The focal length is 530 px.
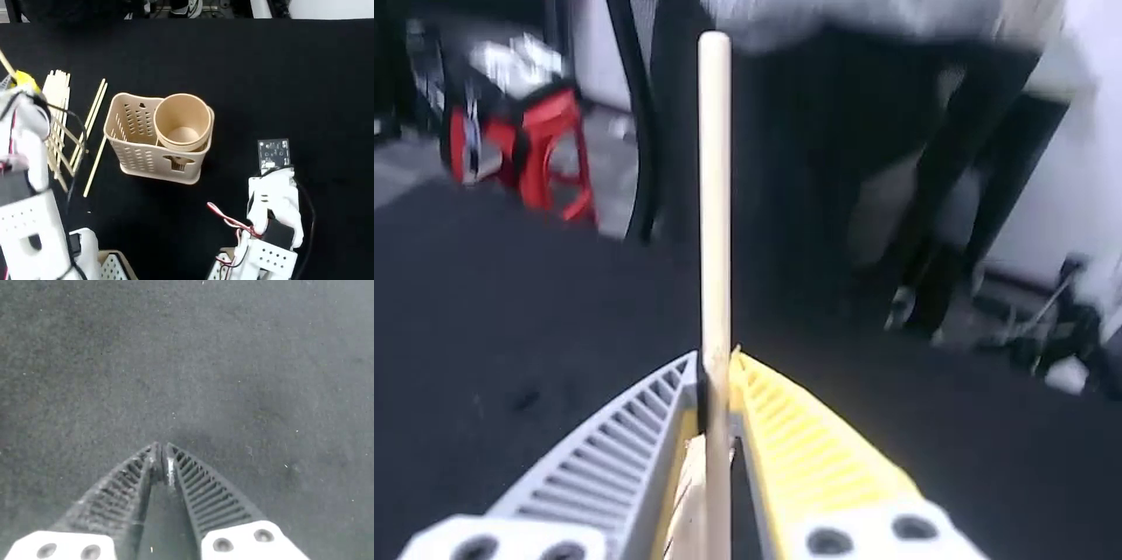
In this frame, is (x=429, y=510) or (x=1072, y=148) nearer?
(x=429, y=510)

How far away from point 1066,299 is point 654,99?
143.4cm

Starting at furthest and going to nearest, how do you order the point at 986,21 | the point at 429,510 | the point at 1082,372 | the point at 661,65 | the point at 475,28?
the point at 475,28
the point at 1082,372
the point at 661,65
the point at 986,21
the point at 429,510

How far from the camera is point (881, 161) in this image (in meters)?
0.614

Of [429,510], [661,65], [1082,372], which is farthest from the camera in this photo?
[1082,372]

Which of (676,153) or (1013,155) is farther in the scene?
(1013,155)

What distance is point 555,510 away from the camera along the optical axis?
3.13 inches

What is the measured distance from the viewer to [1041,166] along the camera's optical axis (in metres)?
1.552

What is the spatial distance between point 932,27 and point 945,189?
0.249 meters

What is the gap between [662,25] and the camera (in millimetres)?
576

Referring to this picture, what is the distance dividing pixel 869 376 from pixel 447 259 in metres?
0.379

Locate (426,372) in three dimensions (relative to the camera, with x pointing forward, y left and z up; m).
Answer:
(0.380, 0.219, -0.071)

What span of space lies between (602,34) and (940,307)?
5.378 ft

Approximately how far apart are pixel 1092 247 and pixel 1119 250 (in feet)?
0.245

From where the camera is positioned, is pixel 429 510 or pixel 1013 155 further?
pixel 1013 155

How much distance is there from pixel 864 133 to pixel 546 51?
1410 millimetres

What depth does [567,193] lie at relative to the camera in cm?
177.5

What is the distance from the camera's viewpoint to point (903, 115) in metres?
0.561

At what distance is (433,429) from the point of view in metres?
0.349

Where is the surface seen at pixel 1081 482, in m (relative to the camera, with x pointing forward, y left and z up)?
(0.394, -0.257, -0.155)

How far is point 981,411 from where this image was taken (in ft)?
1.413

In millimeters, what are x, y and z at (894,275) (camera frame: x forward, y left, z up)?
(782, -234, -2)

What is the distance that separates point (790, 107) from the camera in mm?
543
